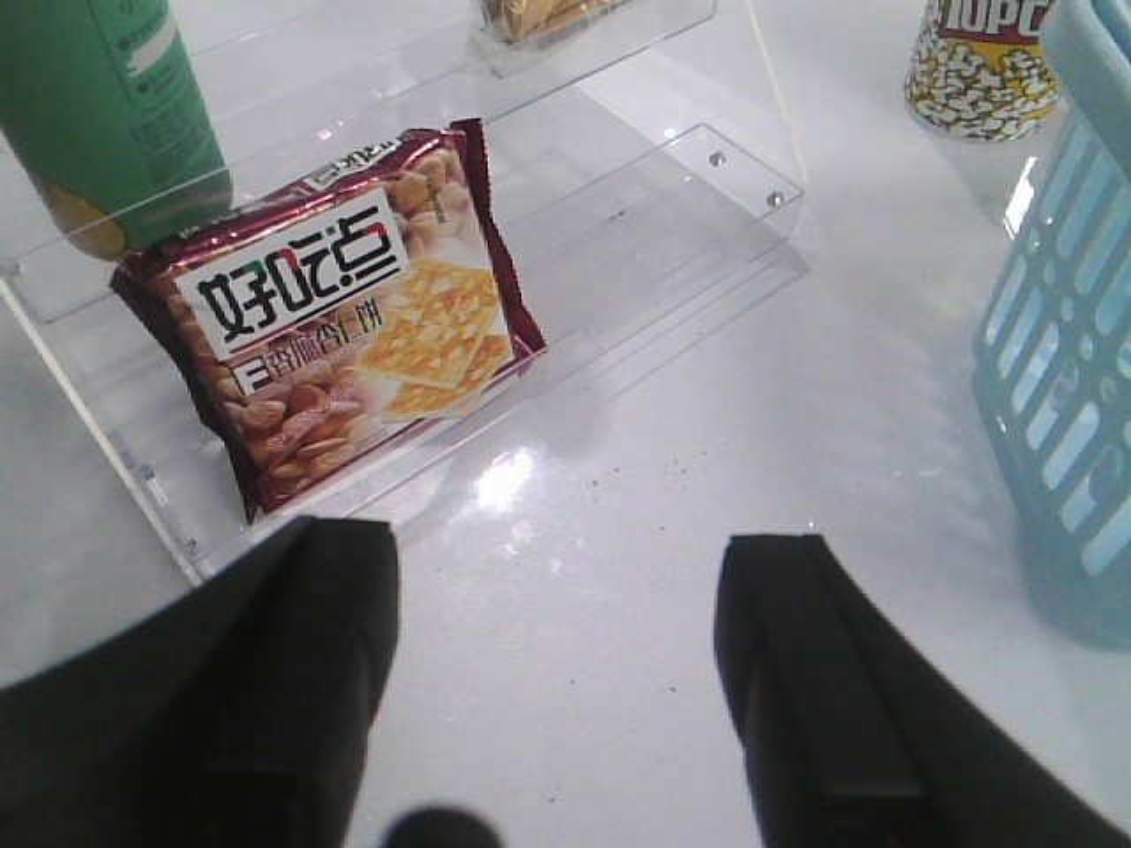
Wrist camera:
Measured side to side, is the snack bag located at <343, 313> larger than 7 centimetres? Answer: yes
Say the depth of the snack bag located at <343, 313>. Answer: 32.7 centimetres
